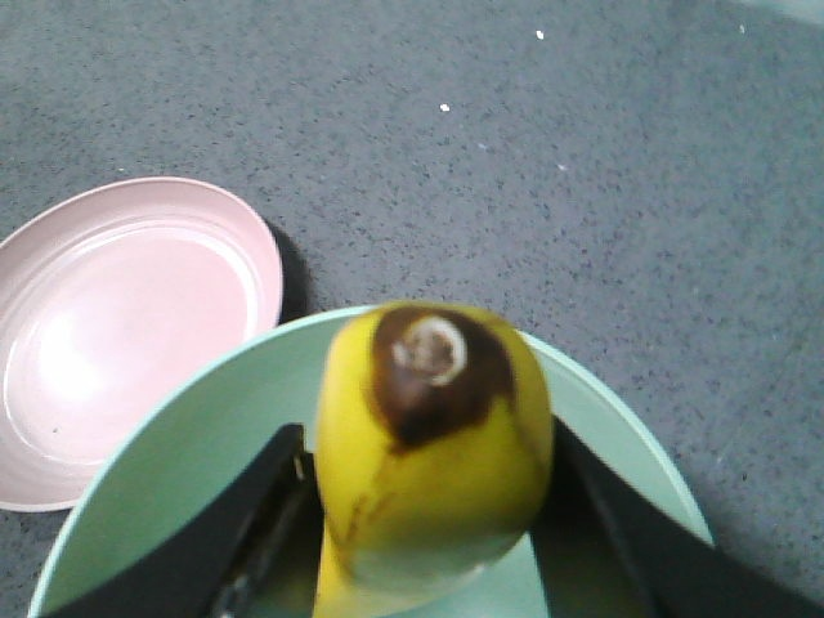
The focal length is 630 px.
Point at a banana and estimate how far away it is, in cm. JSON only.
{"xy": [433, 453], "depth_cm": 8.4}
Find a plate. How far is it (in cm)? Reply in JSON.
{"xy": [135, 282], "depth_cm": 37.7}
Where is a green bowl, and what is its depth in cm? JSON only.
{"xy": [210, 428], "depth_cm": 23.5}
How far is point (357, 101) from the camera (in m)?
0.45
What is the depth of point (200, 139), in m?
0.45
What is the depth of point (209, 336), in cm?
34.6
